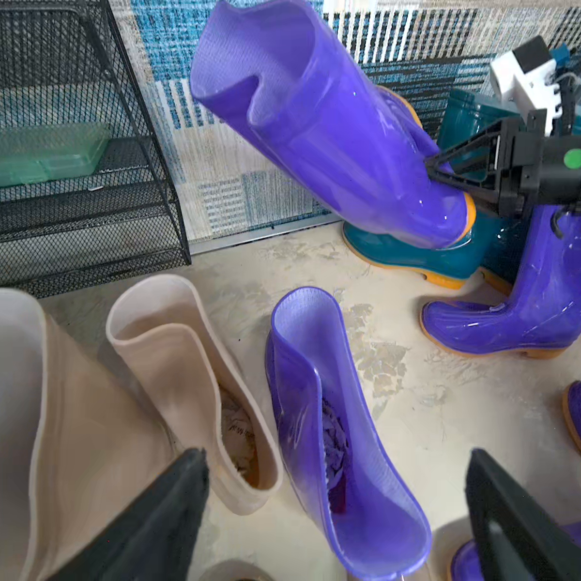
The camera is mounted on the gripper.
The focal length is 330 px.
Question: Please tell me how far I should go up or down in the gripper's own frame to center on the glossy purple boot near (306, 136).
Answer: That's 71 mm up, gripper frame.

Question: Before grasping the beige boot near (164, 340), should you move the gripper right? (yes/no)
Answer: No

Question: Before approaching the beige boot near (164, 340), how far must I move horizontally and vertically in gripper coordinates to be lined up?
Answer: Move 115 mm to the left and 42 mm down.

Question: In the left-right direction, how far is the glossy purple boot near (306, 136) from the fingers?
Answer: Estimate: 21 mm to the left.

